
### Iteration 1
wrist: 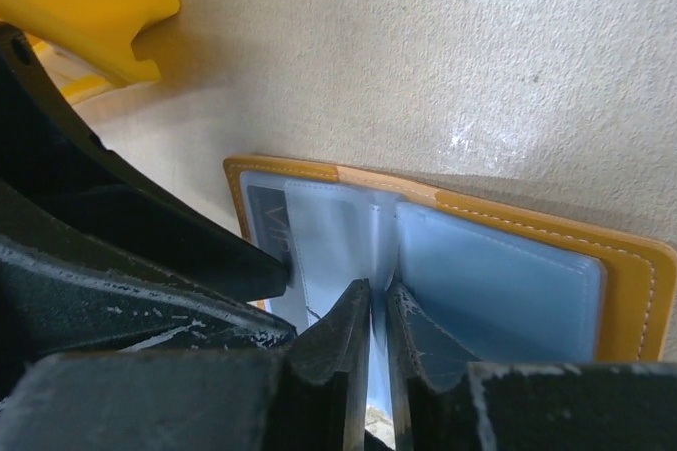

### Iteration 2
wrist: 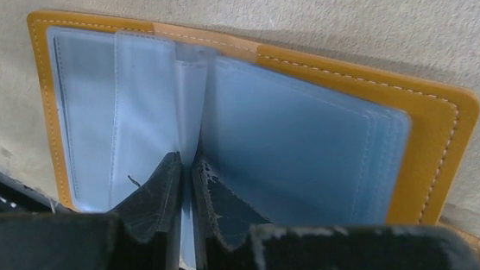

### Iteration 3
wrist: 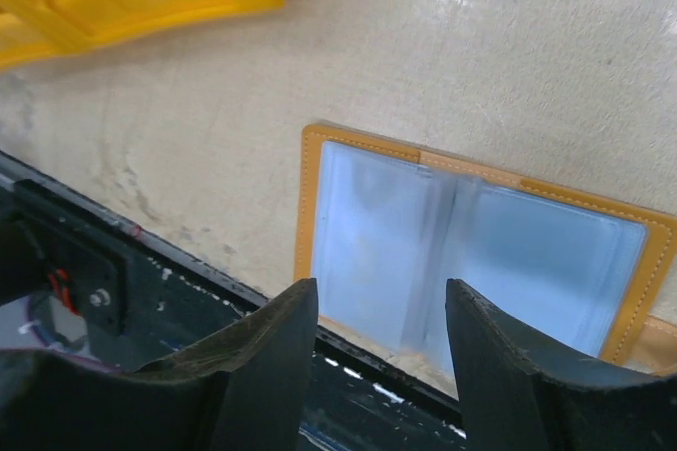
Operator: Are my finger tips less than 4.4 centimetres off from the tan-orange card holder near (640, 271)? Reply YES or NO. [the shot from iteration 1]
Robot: NO
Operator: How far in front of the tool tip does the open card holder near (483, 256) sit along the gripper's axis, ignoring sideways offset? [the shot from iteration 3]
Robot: I'd say 3.1 centimetres.
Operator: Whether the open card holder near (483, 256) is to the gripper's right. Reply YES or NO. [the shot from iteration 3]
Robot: YES
